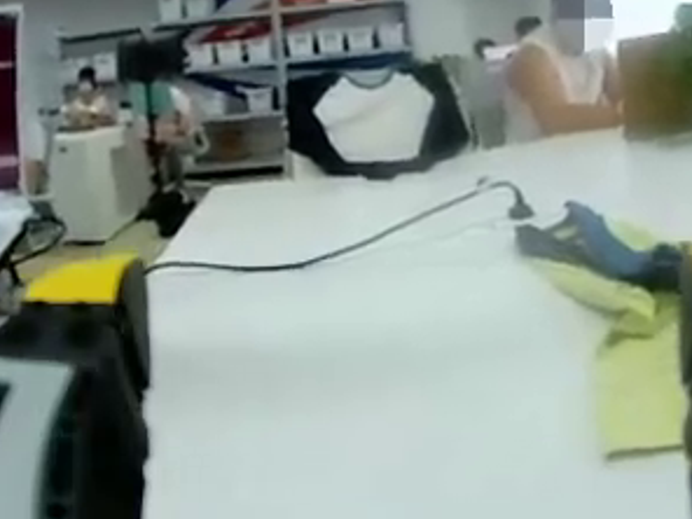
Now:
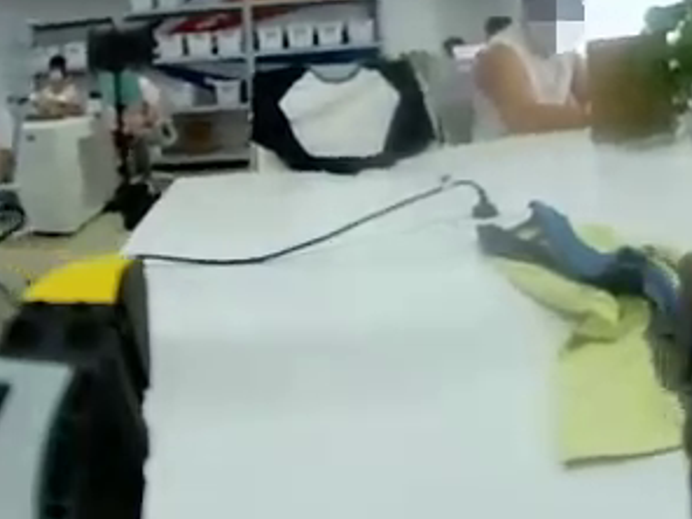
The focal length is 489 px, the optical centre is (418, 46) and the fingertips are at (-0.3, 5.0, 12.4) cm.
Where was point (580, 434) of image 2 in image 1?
[619, 428]
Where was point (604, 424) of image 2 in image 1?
[641, 418]
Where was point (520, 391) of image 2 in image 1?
[554, 389]
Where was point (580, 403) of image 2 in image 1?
[618, 398]
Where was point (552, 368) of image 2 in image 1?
[590, 365]
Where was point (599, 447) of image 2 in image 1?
[637, 440]
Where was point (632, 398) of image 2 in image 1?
[666, 392]
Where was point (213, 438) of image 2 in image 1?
[225, 439]
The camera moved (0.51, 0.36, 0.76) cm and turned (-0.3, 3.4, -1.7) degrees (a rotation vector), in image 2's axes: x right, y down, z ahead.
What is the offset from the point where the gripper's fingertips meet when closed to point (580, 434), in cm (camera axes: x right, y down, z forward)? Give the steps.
Same point in image 1: (619, 428)
Lens distortion: too large to triangulate
Depth ≈ 20.9 cm
Right of the camera ≈ 9.6 cm
Down from the camera ≈ 23.0 cm
Offset = (right, down, depth) − fingertips = (9.6, 23.0, 20.9) − (-0.3, 5.0, 12.4) = (9.9, 18.0, 8.5) cm
Between the fingers? no
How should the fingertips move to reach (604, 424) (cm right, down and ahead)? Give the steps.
Same point in image 1: (641, 418)
Lens distortion: too large to triangulate
Depth ≈ 21.4 cm
Right of the camera ≈ 11.3 cm
Down from the camera ≈ 22.9 cm
Offset = (right, down, depth) − fingertips = (11.3, 22.9, 21.4) − (-0.3, 5.0, 12.4) = (11.6, 17.9, 9.0) cm
Between the fingers? no
